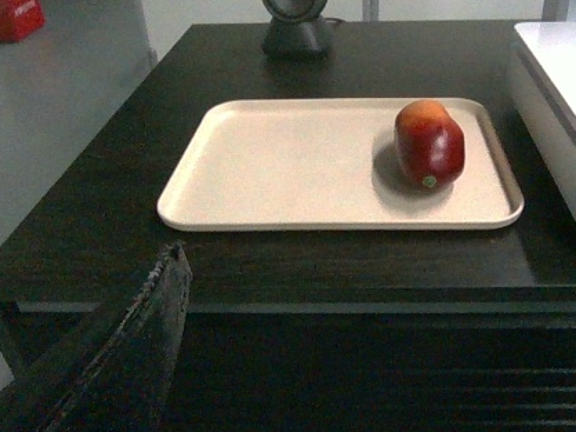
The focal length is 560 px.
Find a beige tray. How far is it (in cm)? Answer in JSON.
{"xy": [281, 167], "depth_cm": 52.2}
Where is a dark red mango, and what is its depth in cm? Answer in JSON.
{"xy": [428, 144], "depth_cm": 46.0}
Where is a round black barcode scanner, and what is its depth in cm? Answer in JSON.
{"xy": [296, 4], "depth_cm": 74.5}
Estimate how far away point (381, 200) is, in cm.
47.3
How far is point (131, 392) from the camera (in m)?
0.080
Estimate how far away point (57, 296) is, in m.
0.397
